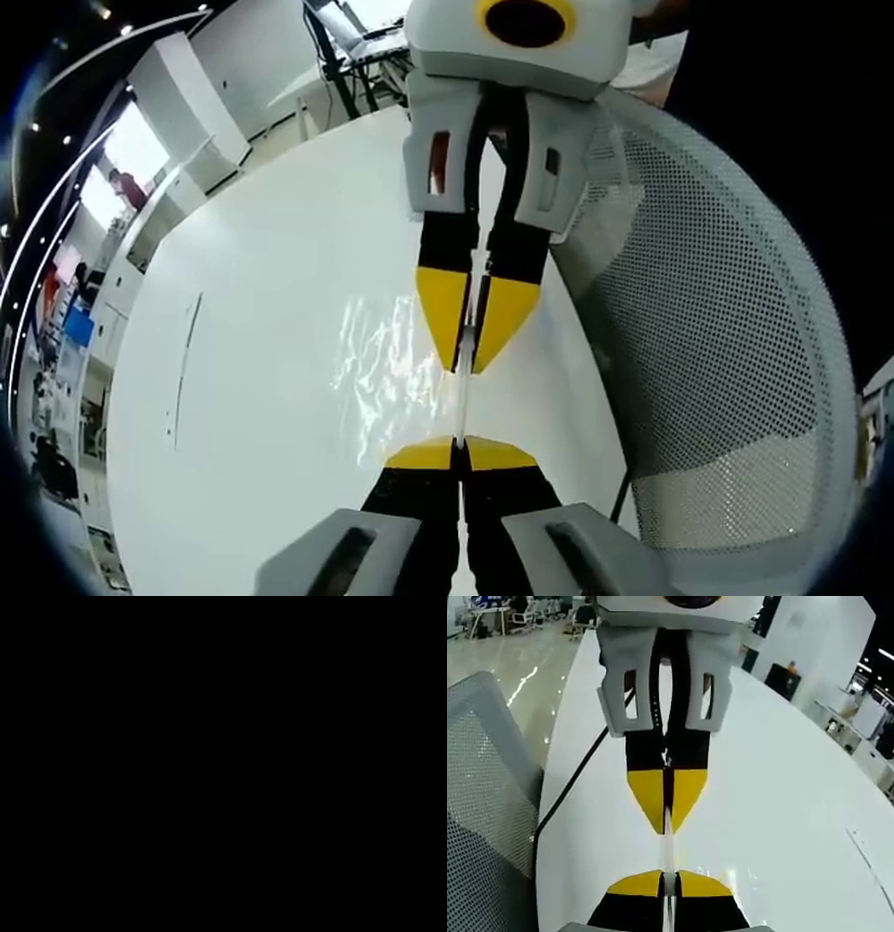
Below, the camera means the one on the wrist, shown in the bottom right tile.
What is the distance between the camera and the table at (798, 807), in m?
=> roughly 0.41 m
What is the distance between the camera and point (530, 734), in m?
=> roughly 1.62 m
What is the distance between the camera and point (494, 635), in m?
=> roughly 3.31 m
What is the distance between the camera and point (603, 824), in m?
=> roughly 0.26 m
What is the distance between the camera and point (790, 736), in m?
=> roughly 0.73 m
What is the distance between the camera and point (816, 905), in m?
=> roughly 0.23 m
